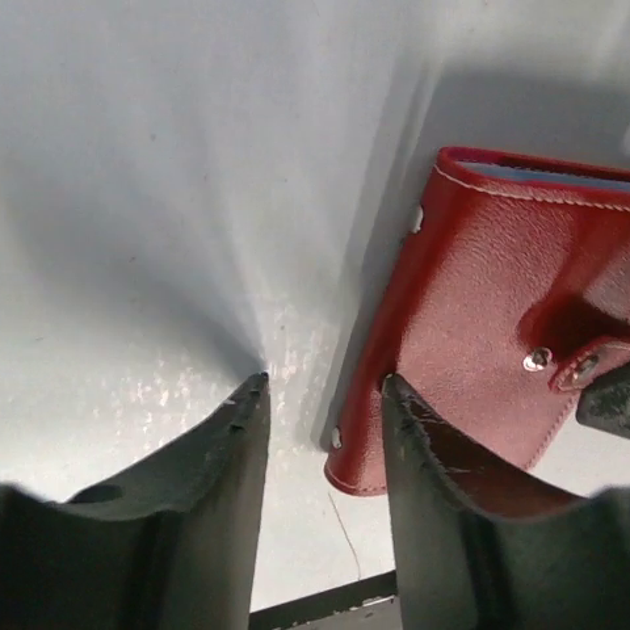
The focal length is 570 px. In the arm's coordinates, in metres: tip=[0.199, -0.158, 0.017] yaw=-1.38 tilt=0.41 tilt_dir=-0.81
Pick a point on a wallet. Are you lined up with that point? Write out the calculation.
Wallet: pixel (549, 242)
Spot straight below the gripper: (313, 365)
Error right in the image ≈ 0.054 m
Error up in the image ≈ 0.037 m
Image right, in the arm's axes = (cos(yaw), sin(yaw)) = (cos(-1.38), sin(-1.38)) = (0.190, -0.982)
Image up, in the arm's axes = (-sin(yaw), cos(yaw)) = (0.982, 0.190)
Move = error right · image right + error up · image up = 0.054 · (0.190, -0.982) + 0.037 · (0.982, 0.190) = (0.047, -0.046) m
New position = tip + move = (0.199, -0.158) + (0.047, -0.046) = (0.246, -0.204) m
Distance to move = √(0.047² + (-0.046)²) = 0.066 m
Lined up (within 0.02 m)? 0.066 ≥ 0.02, so no
